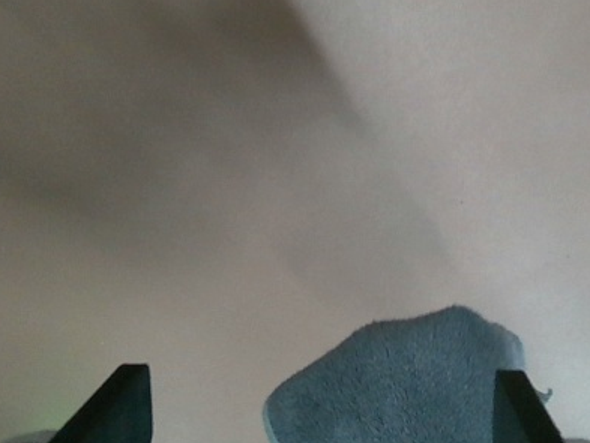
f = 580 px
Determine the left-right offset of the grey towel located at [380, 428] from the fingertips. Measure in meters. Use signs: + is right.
0.018
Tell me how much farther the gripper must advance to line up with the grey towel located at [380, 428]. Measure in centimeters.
5.1
